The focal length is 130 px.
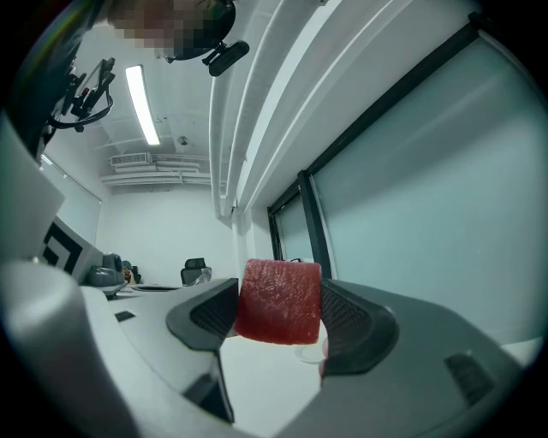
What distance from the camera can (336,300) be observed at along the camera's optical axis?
0.227 ft

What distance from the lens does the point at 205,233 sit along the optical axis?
2446mm

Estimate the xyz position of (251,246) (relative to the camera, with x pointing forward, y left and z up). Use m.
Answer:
(1.952, 0.399, -0.448)

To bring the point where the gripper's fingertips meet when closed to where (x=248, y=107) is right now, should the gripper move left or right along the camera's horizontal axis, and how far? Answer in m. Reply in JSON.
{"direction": "left", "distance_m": 0.173}

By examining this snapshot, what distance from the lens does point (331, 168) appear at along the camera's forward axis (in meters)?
0.931

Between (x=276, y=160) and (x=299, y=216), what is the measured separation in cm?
64.1

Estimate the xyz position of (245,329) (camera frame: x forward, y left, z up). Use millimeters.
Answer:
(79, 24, -85)

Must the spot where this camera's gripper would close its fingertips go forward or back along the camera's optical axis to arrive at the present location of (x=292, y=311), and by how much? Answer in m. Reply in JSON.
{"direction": "back", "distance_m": 0.025}

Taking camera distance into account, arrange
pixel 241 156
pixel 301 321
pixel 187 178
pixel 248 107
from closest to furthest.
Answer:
pixel 301 321
pixel 248 107
pixel 241 156
pixel 187 178

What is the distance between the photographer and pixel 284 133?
0.901 meters

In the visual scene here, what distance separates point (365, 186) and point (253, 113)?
854mm

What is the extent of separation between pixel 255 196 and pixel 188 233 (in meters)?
1.733

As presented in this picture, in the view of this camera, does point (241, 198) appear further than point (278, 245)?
Yes

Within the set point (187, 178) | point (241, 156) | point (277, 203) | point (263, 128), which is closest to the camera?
point (263, 128)

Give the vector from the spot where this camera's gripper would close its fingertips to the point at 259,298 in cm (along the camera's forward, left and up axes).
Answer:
(-2.1, 0.6, -0.6)

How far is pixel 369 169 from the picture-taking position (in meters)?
0.654

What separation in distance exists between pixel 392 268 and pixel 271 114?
123.0cm

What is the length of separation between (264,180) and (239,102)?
55.56 inches

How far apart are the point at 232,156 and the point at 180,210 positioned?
6.816ft

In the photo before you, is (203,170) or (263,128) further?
(203,170)

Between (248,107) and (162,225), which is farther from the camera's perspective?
(162,225)

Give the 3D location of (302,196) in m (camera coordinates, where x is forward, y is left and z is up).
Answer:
(1.132, -0.226, 0.191)

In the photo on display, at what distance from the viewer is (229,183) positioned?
150.3 centimetres

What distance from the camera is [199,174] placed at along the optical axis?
2268 millimetres

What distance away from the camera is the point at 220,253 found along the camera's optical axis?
2.456 m

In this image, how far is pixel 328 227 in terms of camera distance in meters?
0.996

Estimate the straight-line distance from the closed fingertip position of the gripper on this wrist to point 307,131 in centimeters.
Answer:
85.5
